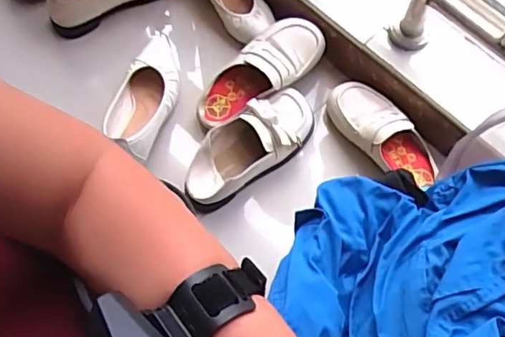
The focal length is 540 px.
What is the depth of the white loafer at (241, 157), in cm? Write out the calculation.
Endpoints: (185, 193), (308, 103)
Real size ≈ 23.8 cm
Apparent size = √((308 − 185)² + (193 − 103)²) = 152 px
Depth = focal length × real size ÷ apparent size = 540 × 23.8 ÷ 152 = 84.6 cm
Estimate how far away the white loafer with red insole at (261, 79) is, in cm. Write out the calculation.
Endpoints: (199, 121), (318, 27)
Real size ≈ 24.3 cm
Apparent size = √((318 − 199)² + (121 − 27)²) = 152 px
Depth = focal length × real size ÷ apparent size = 540 × 24.3 ÷ 152 = 86.3 cm
